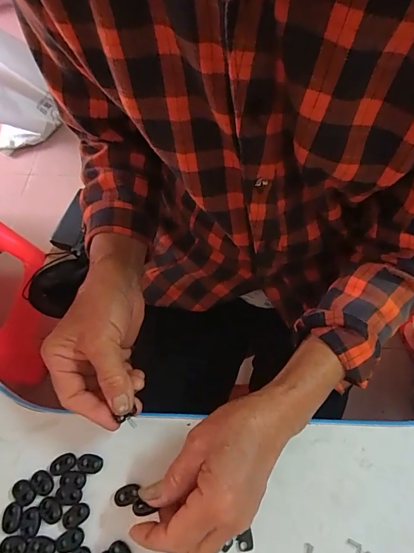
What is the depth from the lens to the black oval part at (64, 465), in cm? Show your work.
Edges: (49, 471), (76, 458)
Real size parallel to the image plane ≈ 2.6 cm
Apparent size = √((76 − 49)² + (471 − 458)²) = 30 px
Focal length ≈ 360 px
Depth = focal length × real size ÷ apparent size = 360 × 2.6 ÷ 30 = 31.2 cm
